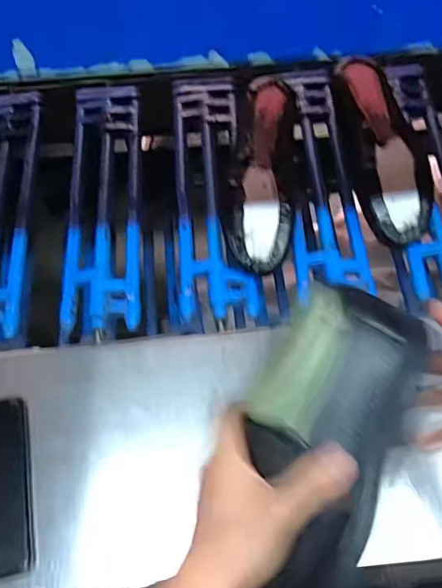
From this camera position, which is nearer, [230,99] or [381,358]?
[381,358]

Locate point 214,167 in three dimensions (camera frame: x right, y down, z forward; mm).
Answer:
(-7, -172, 677)

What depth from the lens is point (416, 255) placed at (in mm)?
601

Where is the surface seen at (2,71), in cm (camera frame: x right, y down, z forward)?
(-8.8, -9.0, 20.7)

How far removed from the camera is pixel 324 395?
0.32m

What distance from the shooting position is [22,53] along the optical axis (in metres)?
0.20

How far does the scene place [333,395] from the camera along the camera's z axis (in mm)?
320

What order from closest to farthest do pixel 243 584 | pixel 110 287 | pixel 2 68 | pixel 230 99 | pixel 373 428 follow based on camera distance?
1. pixel 2 68
2. pixel 243 584
3. pixel 373 428
4. pixel 110 287
5. pixel 230 99

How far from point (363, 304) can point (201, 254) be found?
0.31 meters

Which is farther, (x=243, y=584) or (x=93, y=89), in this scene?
(x=93, y=89)

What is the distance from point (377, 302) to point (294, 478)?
139 millimetres

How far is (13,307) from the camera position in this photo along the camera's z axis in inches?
23.48

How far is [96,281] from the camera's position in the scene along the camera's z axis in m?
0.60

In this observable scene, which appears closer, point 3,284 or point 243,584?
point 243,584

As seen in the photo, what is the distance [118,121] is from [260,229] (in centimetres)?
30.5

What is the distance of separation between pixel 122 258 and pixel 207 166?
183 mm

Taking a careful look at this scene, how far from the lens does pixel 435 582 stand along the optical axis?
0.40 metres

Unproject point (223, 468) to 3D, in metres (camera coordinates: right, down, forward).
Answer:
(0.002, 0.117, 0.317)

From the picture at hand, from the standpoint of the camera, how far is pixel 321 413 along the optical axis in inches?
12.49

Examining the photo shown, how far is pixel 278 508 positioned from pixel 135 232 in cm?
43.6

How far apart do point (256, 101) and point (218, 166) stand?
99 mm

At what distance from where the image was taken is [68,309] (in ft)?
1.91

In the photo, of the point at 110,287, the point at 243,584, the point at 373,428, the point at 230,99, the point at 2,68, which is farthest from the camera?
the point at 230,99
